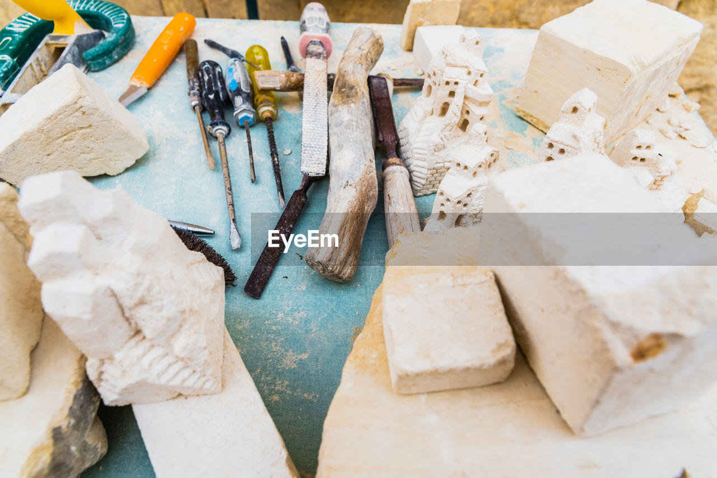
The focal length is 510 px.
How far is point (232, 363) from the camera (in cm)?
39.5
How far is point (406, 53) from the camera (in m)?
0.752
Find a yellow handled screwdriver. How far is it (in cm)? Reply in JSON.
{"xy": [266, 109], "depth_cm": 61.5}
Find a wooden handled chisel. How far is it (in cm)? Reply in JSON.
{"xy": [393, 165], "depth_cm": 54.2}
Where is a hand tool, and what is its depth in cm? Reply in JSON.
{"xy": [349, 160], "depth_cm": 51.7}
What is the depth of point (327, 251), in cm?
46.7
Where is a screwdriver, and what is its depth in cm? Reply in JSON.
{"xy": [219, 131], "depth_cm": 59.3}
